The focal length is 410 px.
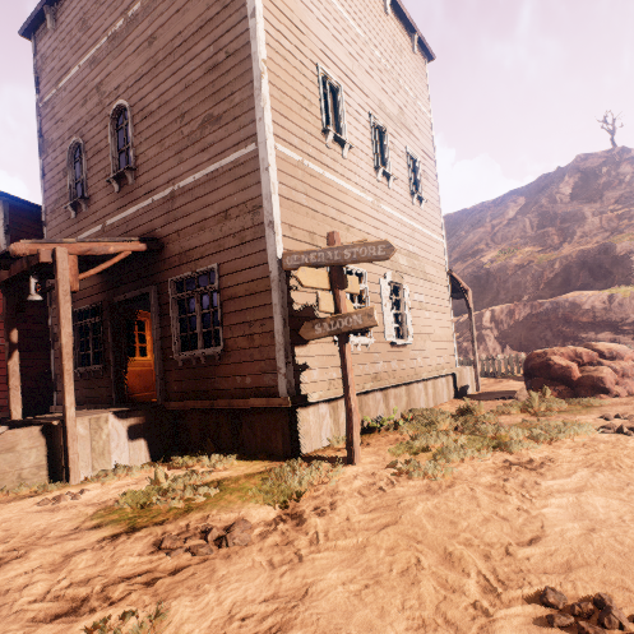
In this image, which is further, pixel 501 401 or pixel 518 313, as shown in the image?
pixel 518 313

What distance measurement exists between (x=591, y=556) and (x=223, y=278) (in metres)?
6.12

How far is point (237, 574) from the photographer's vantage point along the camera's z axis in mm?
2941

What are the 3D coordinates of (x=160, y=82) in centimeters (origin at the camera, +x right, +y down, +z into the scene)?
(-299, -447, 841)

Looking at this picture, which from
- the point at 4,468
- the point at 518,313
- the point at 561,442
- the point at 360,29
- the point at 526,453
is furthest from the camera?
the point at 518,313

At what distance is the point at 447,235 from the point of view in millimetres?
53774

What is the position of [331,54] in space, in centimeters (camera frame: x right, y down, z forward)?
(32, -527, 868)

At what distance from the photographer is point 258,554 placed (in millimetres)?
3183

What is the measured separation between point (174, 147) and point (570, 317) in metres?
18.8

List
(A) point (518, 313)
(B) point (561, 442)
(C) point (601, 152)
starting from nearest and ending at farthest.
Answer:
(B) point (561, 442) → (A) point (518, 313) → (C) point (601, 152)

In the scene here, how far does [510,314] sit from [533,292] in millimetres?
4756

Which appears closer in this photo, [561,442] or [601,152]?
[561,442]

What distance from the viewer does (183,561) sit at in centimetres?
320

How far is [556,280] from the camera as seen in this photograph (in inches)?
978

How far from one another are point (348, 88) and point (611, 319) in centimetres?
1614

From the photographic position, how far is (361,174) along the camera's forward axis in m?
9.05

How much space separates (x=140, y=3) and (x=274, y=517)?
10.1 metres

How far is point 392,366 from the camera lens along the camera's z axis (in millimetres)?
8993

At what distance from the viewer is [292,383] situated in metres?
6.23

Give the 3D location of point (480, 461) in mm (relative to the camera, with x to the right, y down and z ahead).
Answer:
(2057, 1819, 4896)

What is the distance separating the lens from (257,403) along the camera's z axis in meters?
6.38

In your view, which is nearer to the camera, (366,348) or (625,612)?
(625,612)

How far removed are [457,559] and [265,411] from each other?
419 cm
